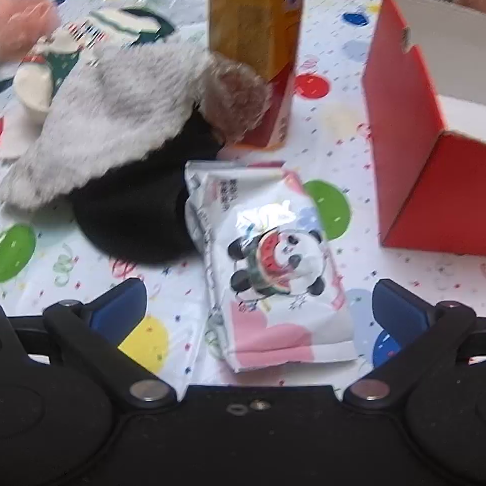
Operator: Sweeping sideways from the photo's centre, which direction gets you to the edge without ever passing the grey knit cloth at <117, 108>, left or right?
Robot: Right.
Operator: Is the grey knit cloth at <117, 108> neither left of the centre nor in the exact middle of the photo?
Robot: No.
